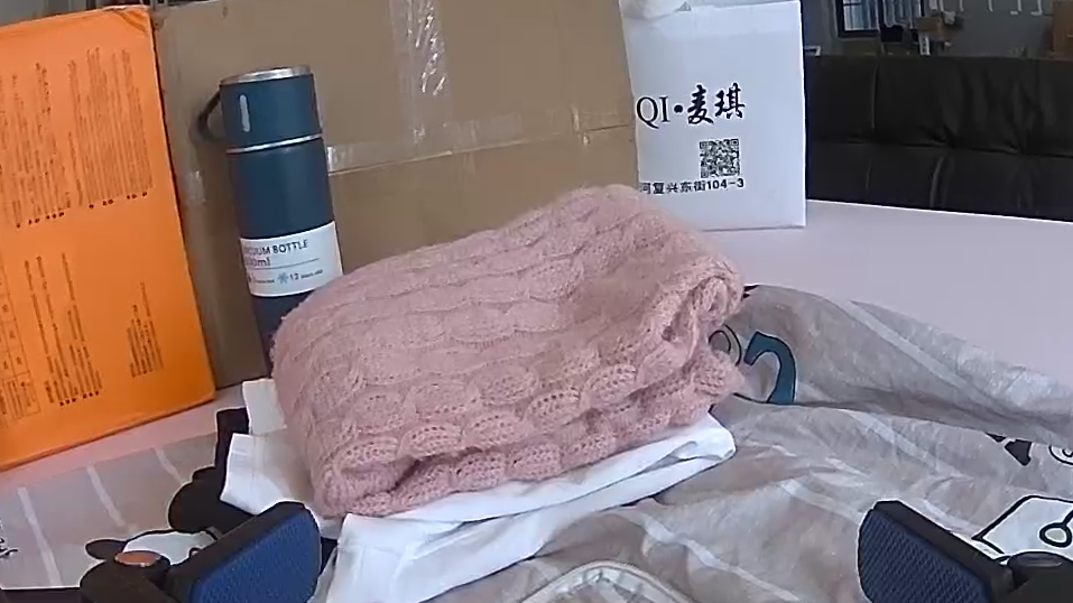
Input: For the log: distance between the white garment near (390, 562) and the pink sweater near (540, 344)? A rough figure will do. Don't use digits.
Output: five inches
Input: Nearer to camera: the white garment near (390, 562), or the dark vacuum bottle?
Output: the white garment
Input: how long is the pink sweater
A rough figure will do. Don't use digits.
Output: eight inches
